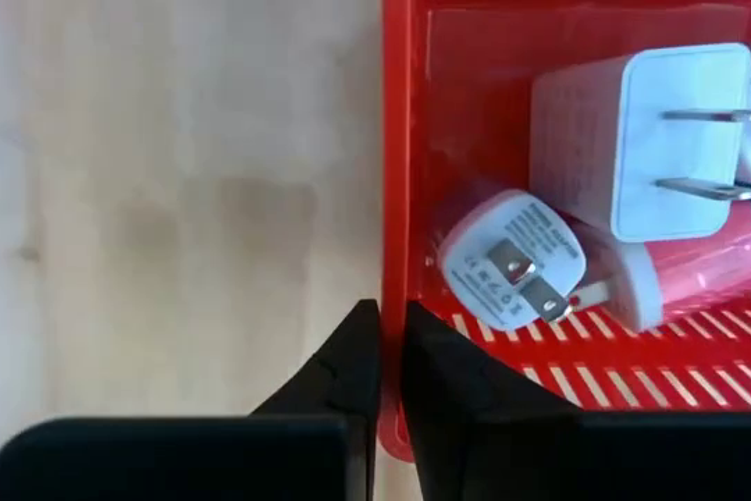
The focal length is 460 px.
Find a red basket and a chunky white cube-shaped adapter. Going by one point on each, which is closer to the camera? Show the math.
Red basket: pixel (714, 362), depth ≈ 11.7 cm
Chunky white cube-shaped adapter: pixel (609, 146), depth ≈ 9.6 cm
Depths: 9.6 < 11.7
Closer to the camera: chunky white cube-shaped adapter
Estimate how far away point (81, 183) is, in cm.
14.5
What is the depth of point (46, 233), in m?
0.150
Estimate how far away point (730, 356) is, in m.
0.118
